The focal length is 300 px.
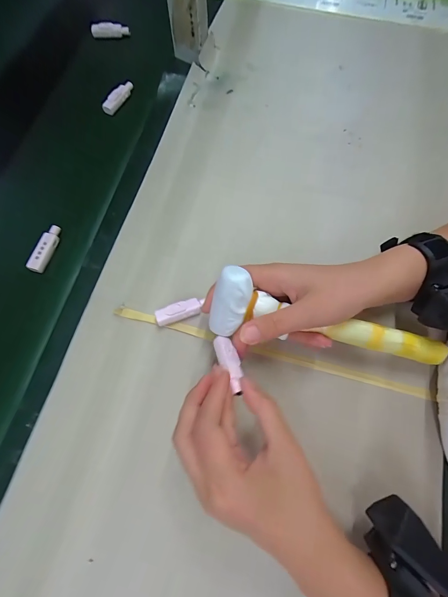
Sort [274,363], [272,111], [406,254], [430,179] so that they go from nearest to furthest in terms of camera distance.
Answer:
[406,254], [274,363], [430,179], [272,111]

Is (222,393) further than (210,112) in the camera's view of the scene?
No

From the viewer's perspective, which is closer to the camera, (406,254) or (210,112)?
(406,254)

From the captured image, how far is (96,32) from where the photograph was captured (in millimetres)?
472

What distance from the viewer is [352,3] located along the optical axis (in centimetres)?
49.5

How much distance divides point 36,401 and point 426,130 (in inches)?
22.42

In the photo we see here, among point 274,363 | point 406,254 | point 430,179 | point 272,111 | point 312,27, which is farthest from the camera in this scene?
point 312,27

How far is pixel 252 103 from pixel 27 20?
2.338 feet

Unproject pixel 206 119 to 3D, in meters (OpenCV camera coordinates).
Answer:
(-0.025, -0.247, 0.420)

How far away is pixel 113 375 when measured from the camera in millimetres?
324

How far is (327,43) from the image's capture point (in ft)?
1.49

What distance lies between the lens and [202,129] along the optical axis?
0.42m

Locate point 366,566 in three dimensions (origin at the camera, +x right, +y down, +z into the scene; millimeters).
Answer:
(97, 182, 207)

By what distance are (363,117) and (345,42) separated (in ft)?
0.50

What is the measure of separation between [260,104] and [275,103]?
0.84 inches

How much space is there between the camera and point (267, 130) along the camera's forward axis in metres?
0.41

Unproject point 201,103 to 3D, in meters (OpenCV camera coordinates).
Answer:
(-0.032, -0.271, 0.422)

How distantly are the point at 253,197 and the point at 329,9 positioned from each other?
1.225 feet

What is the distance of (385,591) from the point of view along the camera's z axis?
192 mm

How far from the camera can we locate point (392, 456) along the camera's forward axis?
11.69 inches

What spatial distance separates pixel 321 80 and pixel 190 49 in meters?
0.19

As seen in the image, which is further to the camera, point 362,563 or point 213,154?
point 213,154

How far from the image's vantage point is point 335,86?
43.5 centimetres
